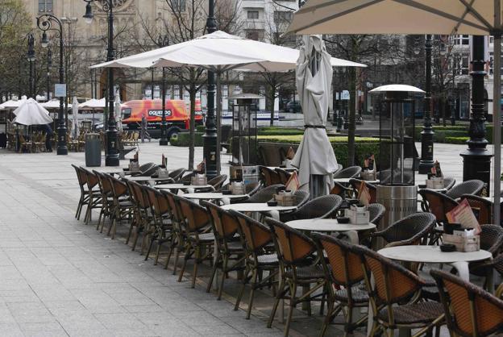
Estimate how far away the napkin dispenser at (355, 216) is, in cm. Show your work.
Edges: (344, 215), (369, 215)
True span ≈ 23.7 cm
Span in the image = 369 − 344 = 25 px
Focal length ≈ 950 px
Distance = focal length × true span / span in the image = 950 × 23.7 / 25 = 900.6 cm
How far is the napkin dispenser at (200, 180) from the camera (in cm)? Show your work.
Edges: (191, 180), (207, 180)
True span ≈ 23.5 cm
Span in the image = 207 − 191 = 16 px
Distance = focal length × true span / span in the image = 950 × 23.5 / 16 = 1395.3 cm
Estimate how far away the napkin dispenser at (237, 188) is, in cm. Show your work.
Edges: (229, 188), (245, 188)
True span ≈ 21.1 cm
Span in the image = 245 − 229 = 16 px
Distance = focal length × true span / span in the image = 950 × 21.1 / 16 = 1252.8 cm
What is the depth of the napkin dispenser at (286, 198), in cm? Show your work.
Edges: (274, 198), (295, 198)
True span ≈ 23.5 cm
Span in the image = 295 − 274 = 21 px
Distance = focal length × true span / span in the image = 950 × 23.5 / 21 = 1063.1 cm
